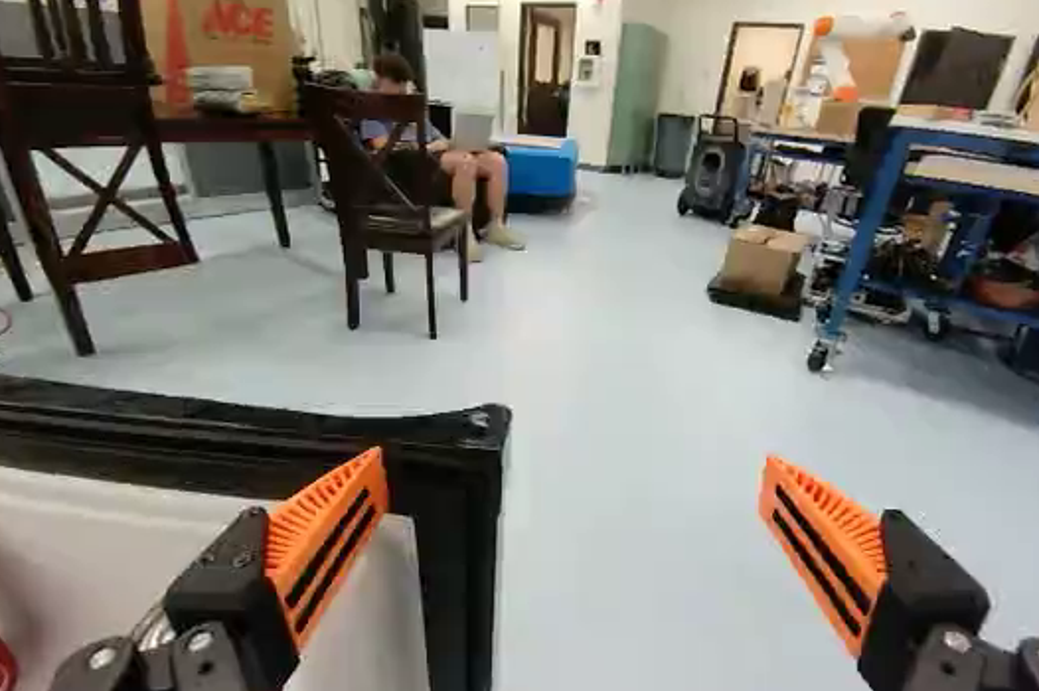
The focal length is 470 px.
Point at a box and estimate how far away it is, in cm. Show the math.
Position in the image: (761, 261)
Endpoints: (728, 254), (794, 268)
Span in pixels = sqrt((794 - 728)**2 + (268 - 254)**2) = 67 px
Physical span ~ 37.5 cm
Distance from the camera = focal length * physical span / span in pixels = 470 * 37.5 / 67 = 263.1 cm
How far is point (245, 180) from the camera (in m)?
3.411
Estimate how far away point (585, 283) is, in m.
2.809
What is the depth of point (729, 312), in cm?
260.9
